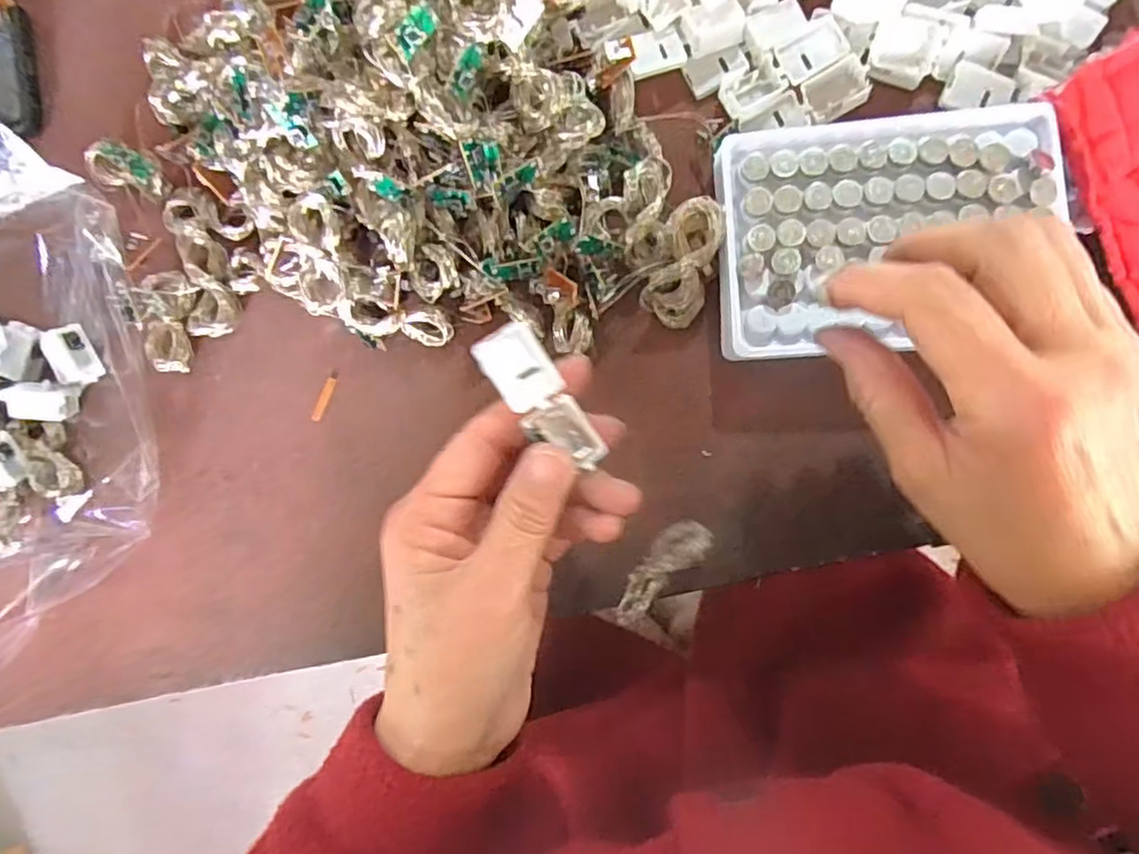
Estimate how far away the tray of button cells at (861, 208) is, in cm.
27.2
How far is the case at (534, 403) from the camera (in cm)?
23.4
